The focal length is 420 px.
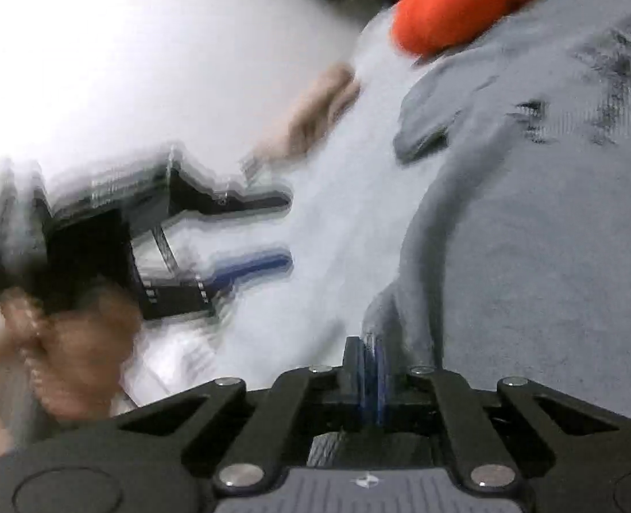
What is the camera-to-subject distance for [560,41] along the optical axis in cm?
29.0

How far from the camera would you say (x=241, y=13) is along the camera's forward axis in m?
2.09

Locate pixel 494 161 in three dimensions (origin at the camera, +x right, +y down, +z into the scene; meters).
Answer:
(0.110, -0.060, 0.245)

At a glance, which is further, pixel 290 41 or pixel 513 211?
pixel 290 41

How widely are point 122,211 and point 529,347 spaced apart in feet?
0.69

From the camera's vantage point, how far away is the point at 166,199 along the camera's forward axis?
0.722ft

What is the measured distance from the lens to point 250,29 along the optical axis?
6.916 ft

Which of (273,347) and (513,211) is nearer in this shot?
(513,211)

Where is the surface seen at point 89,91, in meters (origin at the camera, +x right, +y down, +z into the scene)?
(-1.066, -0.746, 1.677)

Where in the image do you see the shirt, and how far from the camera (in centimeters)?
(593,281), 14.3 centimeters

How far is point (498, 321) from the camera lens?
0.574 feet

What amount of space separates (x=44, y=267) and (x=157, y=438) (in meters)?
0.19

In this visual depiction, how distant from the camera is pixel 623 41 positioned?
21.2 centimetres

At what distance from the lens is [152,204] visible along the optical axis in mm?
220

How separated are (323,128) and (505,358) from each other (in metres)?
0.72

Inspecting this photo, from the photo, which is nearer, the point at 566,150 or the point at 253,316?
the point at 566,150

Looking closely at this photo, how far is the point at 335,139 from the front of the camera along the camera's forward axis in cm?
67.7

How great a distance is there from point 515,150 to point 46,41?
221.7 cm
